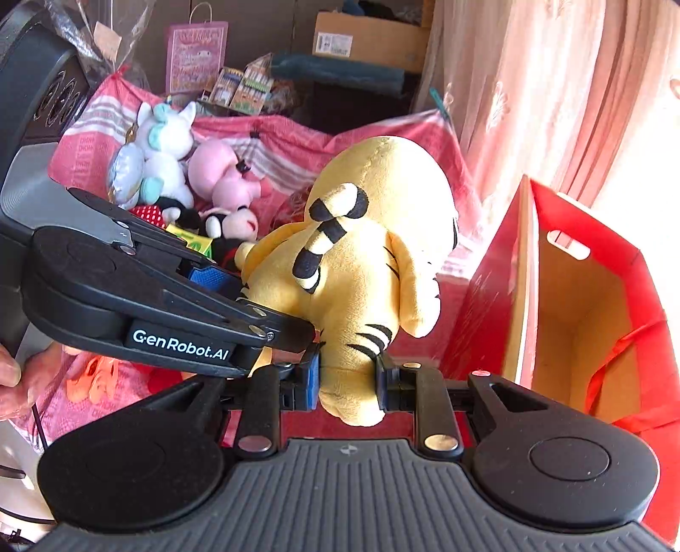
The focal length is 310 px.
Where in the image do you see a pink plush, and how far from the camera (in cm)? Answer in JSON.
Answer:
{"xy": [221, 174], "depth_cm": 56.6}

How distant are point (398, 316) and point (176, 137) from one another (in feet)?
2.068

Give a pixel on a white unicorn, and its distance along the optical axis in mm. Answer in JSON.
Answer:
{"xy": [162, 140], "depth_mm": 514}

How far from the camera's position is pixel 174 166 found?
1.831 feet

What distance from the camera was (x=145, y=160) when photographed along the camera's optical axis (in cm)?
53.6

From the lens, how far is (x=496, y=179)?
591mm

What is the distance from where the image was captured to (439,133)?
1.894ft

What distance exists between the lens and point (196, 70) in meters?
0.821

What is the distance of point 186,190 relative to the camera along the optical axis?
23.44 inches

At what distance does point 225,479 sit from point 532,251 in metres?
0.331

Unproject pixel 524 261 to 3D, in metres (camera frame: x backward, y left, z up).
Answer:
(-0.275, -0.168, 0.014)

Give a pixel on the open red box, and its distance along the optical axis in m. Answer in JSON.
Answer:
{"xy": [595, 306], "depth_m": 0.443}

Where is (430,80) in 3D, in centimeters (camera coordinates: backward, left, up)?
(-54.8, -16.5, 39.9)

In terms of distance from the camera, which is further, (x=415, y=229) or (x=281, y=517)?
(x=415, y=229)

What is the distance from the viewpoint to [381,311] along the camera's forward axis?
0.116m

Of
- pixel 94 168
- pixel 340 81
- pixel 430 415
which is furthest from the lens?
pixel 340 81

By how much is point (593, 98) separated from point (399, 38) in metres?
0.477

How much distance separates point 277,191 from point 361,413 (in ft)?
2.265

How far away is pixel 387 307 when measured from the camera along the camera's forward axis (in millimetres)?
117

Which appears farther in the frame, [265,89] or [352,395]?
[265,89]
